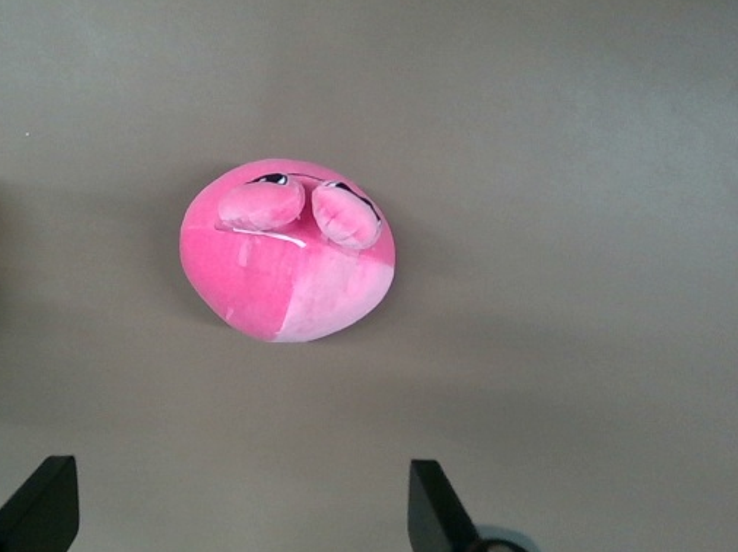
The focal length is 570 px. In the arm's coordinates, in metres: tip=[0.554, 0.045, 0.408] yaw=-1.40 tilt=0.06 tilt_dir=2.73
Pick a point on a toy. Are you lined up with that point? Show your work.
Toy: pixel (288, 251)
Spot straight below the gripper: (282, 284)
Error right in the image ≈ 0.006 m
Error up in the image ≈ 0.026 m
Image right, in the arm's axes = (cos(yaw), sin(yaw)) = (cos(-1.40), sin(-1.40)) = (0.170, -0.985)
Image up, in the arm's axes = (-sin(yaw), cos(yaw)) = (0.985, 0.170)
Move = error right * image right + error up * image up = 0.006 * (0.170, -0.985) + 0.026 * (0.985, 0.170) = (0.027, -0.001) m
Target = tip + move = (0.554, 0.045) + (0.027, -0.001) = (0.581, 0.044) m
Distance to move = sqrt(0.027^2 + (-0.001)^2) = 0.027 m
Lined up (within 0.02 m)? 0.027 >= 0.02, so no
